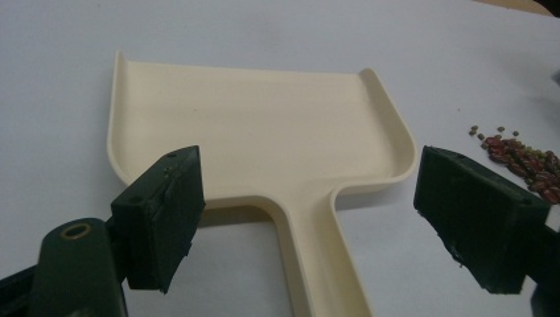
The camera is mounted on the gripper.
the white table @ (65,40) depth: 176 millimeters.
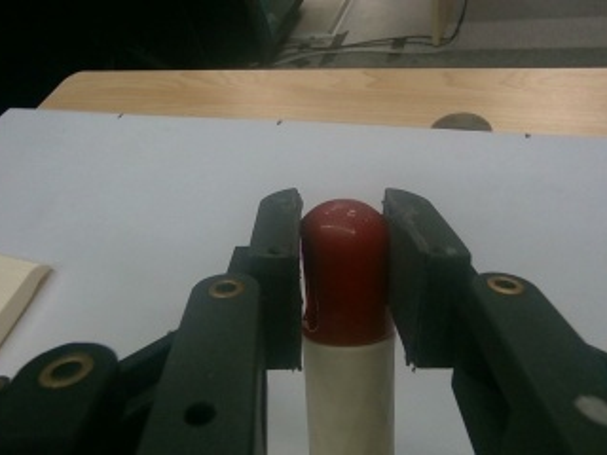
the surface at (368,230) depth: 91 millimeters.
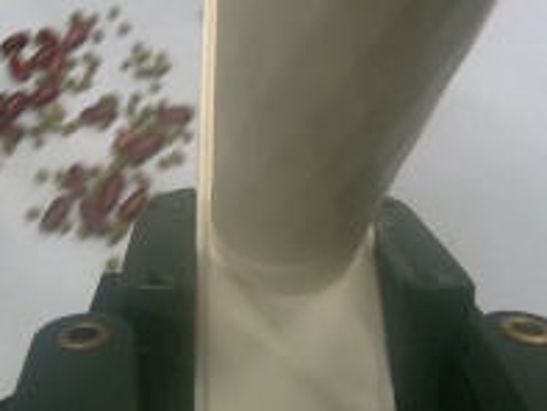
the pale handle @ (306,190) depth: 75 millimeters.
